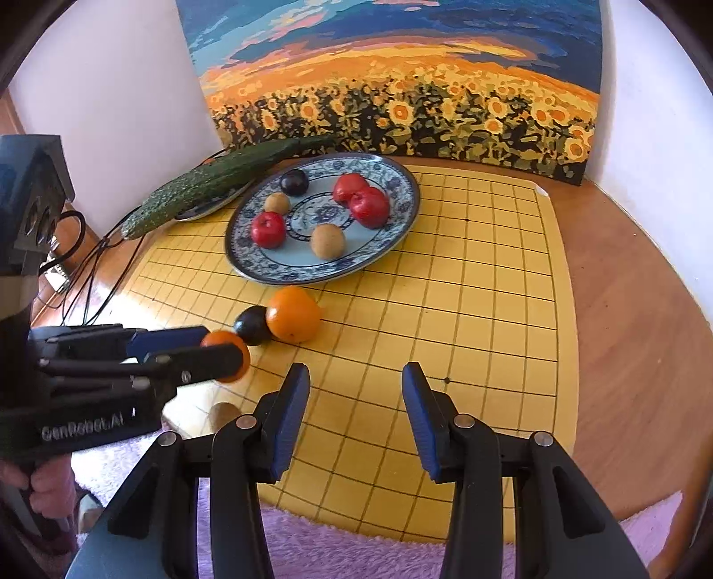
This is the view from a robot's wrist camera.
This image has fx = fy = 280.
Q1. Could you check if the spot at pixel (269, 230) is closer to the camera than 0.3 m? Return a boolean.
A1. true

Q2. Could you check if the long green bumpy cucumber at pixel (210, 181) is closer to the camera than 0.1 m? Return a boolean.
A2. false

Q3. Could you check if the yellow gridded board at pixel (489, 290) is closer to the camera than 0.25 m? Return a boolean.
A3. true

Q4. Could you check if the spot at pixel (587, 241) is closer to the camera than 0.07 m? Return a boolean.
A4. false

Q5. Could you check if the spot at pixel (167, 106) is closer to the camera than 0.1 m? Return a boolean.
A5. false

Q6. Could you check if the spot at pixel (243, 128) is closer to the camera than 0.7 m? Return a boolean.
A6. true

